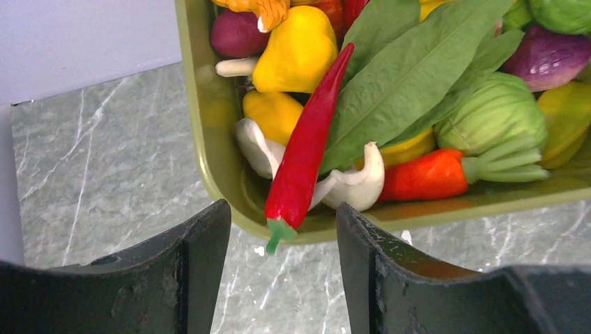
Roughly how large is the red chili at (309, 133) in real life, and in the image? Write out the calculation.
Real size ≈ 15.1 cm
Edge pixels: (273, 253), (329, 68)
Size in the image = √((329 − 273)² + (253 − 68)²) = 193 px
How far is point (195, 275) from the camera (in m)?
0.10
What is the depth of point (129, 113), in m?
0.41
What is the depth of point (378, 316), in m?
0.08
